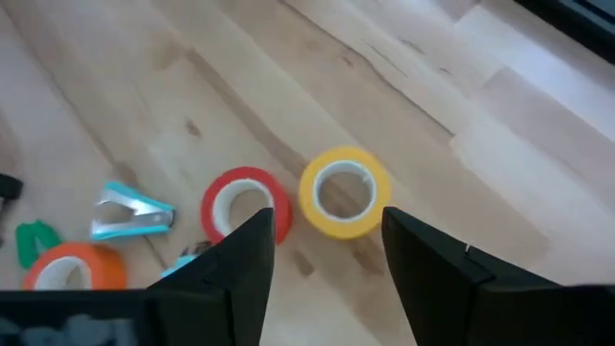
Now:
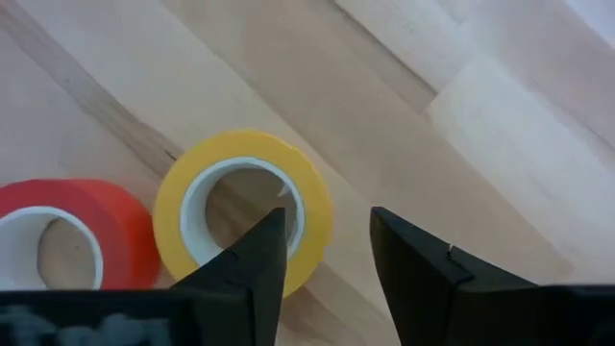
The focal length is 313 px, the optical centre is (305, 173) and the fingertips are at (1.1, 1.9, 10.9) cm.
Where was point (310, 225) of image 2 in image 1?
[379, 197]
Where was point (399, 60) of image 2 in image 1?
[430, 116]
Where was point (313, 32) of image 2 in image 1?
[379, 100]
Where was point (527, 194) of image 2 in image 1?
[520, 199]
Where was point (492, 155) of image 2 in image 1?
[494, 173]
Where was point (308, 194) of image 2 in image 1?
[379, 179]
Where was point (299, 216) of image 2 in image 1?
[374, 190]
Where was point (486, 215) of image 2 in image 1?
[490, 210]
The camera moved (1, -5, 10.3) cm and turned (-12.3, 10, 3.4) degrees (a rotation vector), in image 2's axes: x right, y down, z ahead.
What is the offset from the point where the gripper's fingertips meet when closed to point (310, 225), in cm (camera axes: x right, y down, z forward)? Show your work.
Same point in image 1: (379, 197)
Lens distortion: small
Corrected for the turn = (379, 197) rotated by (12.3, -10, -3.4) degrees = (323, 127)
Parallax in y = 127 − 225 = -98 px
Pixels from centre = 127 − 173 = -46 px
Depth = (focal length × move down − pixels from centre × move ahead) / parallax = (313 × (-5) − (-46) × 10.3) / (-98) = (-1565 − (-473.8)) / (-98) = -1091.2 / (-98) = 11.1 cm
Right of the camera = (x − centre x) × depth / focal length = (310 − 305) × 11.1 / 313 = 0.2 cm
Down from the camera = (y − centre y) × depth / focal length = (225 − 173) × 11.1 / 313 = 1.8 cm
From the fingertips = (right, down, depth) − fingertips = (0.2, 1.8, 11.1) − (1.1, 1.9, 10.9) = (-0.9, -0.1, 0.2) cm
Between the fingers? yes
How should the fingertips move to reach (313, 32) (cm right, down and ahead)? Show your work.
Same point in image 1: (379, 100)
Lens distortion: small, but there's too little parallax to triangulate reliably
Estimated depth ≈ 14.1 cm
Right of the camera = (x − centre x) × depth / focal length = (313 − 305) × 14.1 / 313 = 0.4 cm
Down from the camera = (y − centre y) × depth / focal length = (32 − 173) × 14.1 / 313 = -6.4 cm
From the fingertips = (right, down, depth) − fingertips = (0.4, -6.4, 14.1) − (1.1, 1.9, 10.9) = (-0.7, -8.3, 3.2) cm
Between the fingers? no
